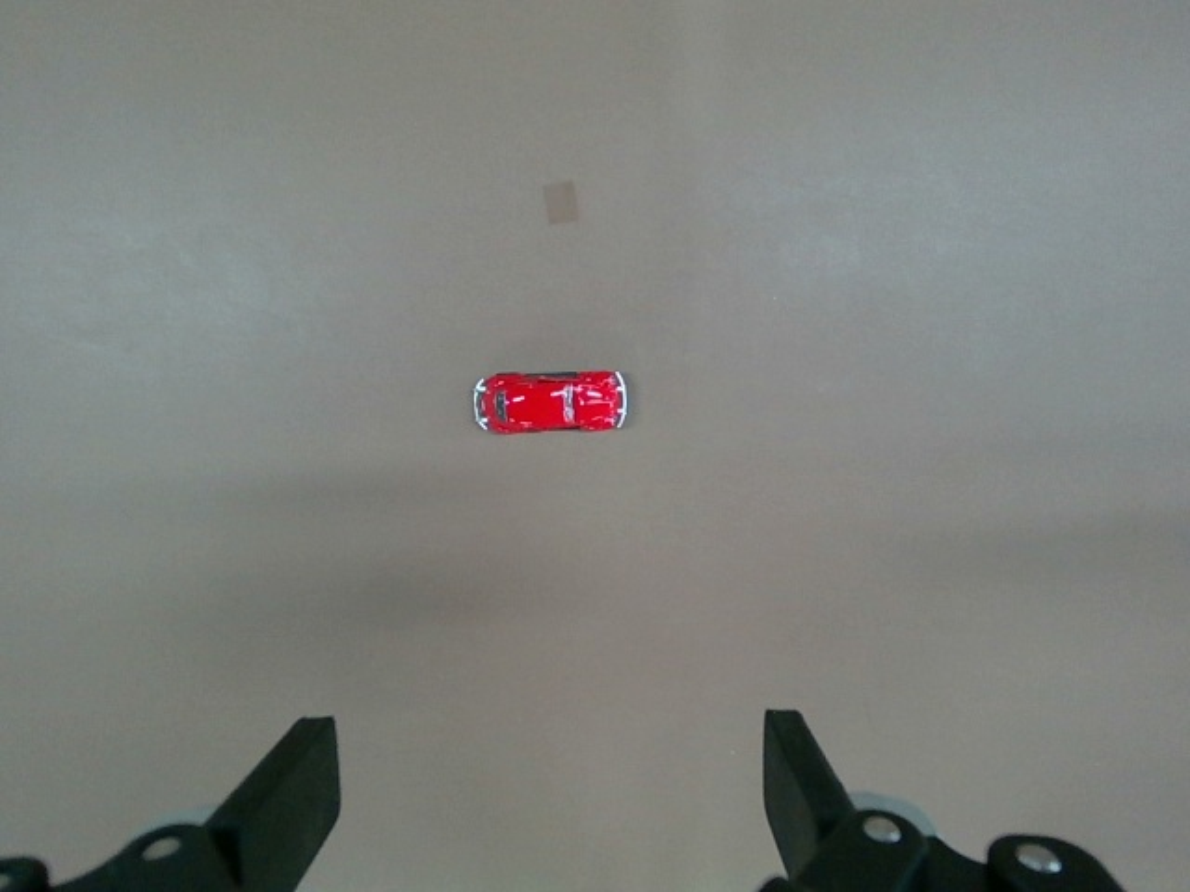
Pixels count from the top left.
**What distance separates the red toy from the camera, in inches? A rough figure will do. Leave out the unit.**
21

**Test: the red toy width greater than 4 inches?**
No.

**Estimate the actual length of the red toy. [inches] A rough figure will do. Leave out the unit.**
5

